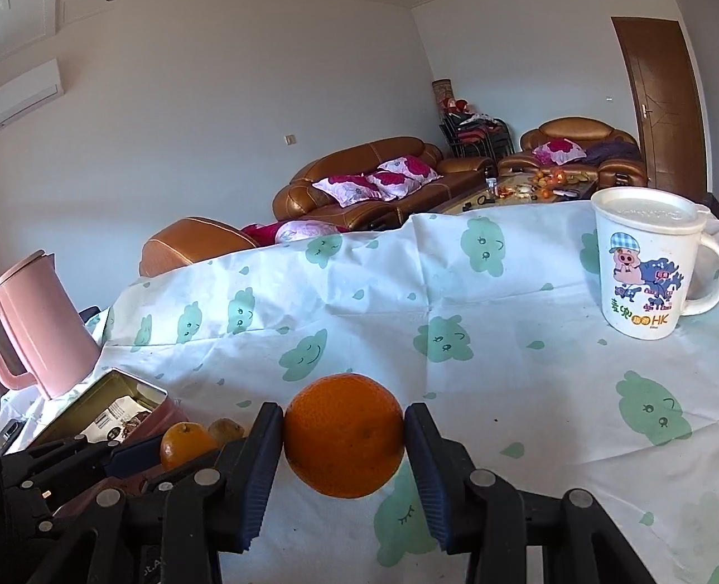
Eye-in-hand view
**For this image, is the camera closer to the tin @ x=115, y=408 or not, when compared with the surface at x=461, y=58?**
yes

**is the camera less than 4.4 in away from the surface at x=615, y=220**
no

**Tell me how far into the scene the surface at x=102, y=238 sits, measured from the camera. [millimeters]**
1898 mm

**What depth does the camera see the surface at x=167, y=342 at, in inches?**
16.4 in

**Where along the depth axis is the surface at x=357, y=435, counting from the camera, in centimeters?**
10.6 cm

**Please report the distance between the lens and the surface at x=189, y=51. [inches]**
80.9 in

